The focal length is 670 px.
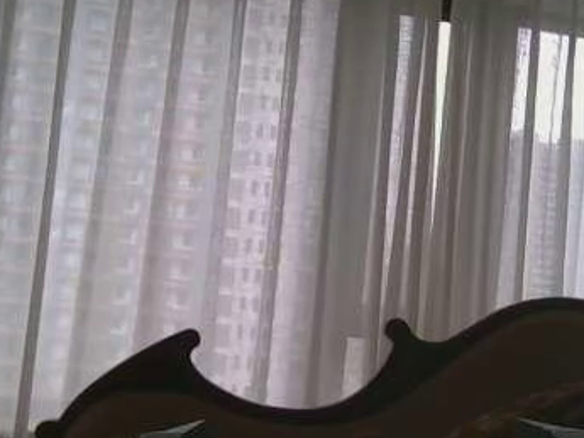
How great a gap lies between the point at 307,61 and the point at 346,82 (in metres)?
0.15

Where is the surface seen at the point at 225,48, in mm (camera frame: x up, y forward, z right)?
(580, 2350, -223)

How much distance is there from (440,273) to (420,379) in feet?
2.30

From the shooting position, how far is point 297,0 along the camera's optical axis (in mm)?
2399

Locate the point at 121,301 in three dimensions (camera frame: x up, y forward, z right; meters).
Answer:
(-0.274, 2.202, -0.560)

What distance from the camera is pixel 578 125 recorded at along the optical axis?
249.4 centimetres

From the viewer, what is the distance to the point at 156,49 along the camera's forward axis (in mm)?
2320

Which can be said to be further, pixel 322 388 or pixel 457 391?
pixel 322 388

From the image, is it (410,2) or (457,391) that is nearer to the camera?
(457,391)

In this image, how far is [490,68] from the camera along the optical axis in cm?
247.7

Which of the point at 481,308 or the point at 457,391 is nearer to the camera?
the point at 457,391

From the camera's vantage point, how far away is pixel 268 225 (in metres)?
2.29

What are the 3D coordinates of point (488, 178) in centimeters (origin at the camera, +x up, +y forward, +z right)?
(14.8, 242.6, 71.9)

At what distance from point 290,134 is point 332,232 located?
36.8cm

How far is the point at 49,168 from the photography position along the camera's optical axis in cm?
223.2

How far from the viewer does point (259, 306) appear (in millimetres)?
2252

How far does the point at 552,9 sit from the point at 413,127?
730 mm

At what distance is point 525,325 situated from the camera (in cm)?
174.1

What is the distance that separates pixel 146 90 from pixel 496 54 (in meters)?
1.27

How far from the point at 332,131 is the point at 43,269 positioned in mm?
1071

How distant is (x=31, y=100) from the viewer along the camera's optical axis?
2.25 metres
